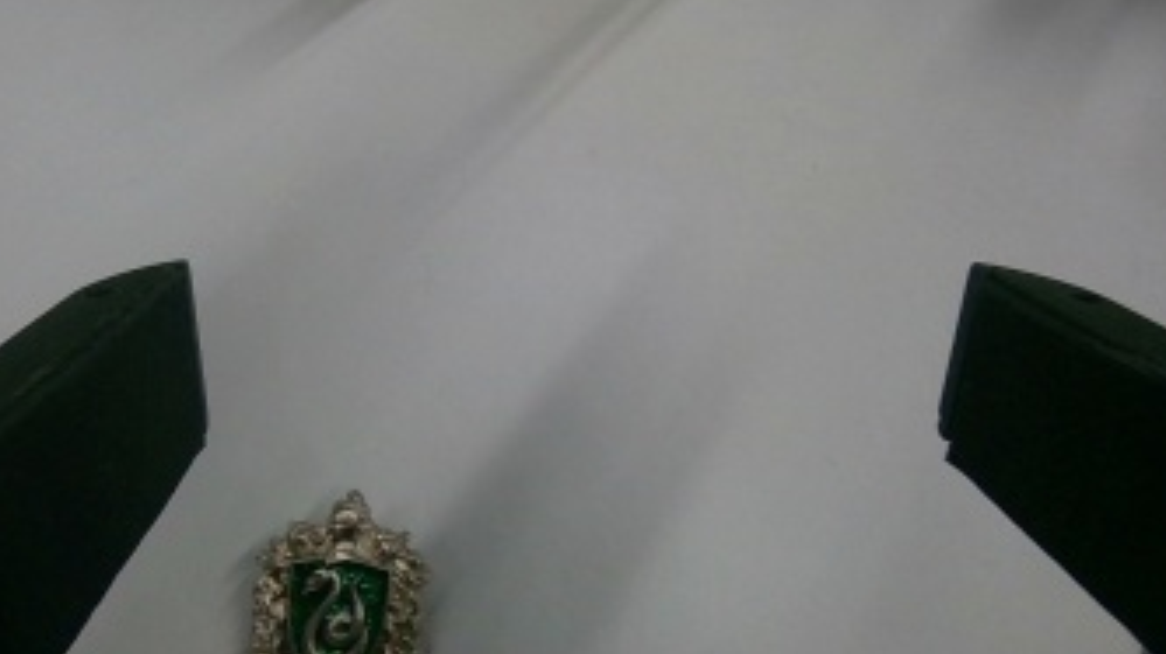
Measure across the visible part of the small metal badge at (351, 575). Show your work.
Physical size ≈ 3.3 cm
Edge pixels: (260, 575), (425, 575)
Size in pixels = 425 − 260 = 165 px
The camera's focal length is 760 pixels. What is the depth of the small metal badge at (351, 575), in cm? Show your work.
Depth = focal length × physical size ÷ size in pixels = 760 × 3.3 ÷ 165 = 15.2 cm
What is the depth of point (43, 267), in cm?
18.5
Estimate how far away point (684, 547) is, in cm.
17.3
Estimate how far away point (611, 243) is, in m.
0.212
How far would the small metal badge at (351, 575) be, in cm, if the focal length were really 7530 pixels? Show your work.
Depth = focal length × physical size ÷ size in pixels = 7530 × 3.3 ÷ 165 = 150.6 cm
